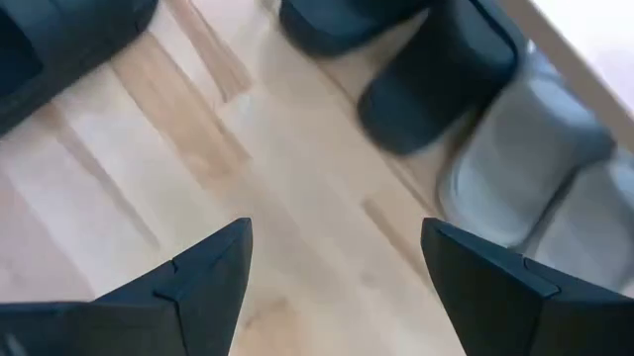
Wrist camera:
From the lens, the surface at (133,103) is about 9.4 in away.
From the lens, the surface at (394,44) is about 12.1 in away.
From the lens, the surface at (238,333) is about 8.4 in away.
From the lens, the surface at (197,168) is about 9.3 in away.
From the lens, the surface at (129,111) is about 9.3 in away.
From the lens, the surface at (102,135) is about 8.9 in away.
